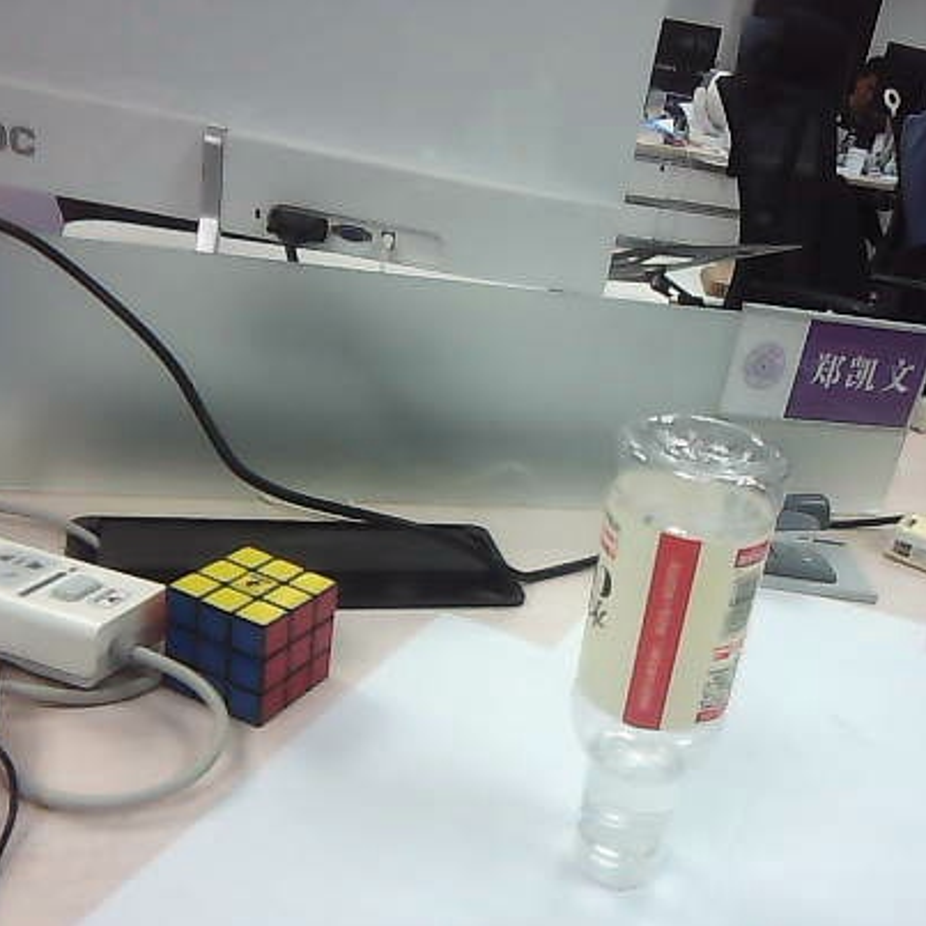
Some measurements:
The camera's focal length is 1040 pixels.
What is the longest measurement of the plastic bottle located at (692, 502)?
(A) 5.8 cm (B) 20.4 cm (C) 10.9 cm
(B)

Does the plastic bottle located at (692, 502) have a width larger than 10 cm?
(A) Yes (B) No
(B)

closer to camera: the power strip located at (60, 616) or the plastic bottle located at (692, 502)?
(A) the power strip (B) the plastic bottle
(B)

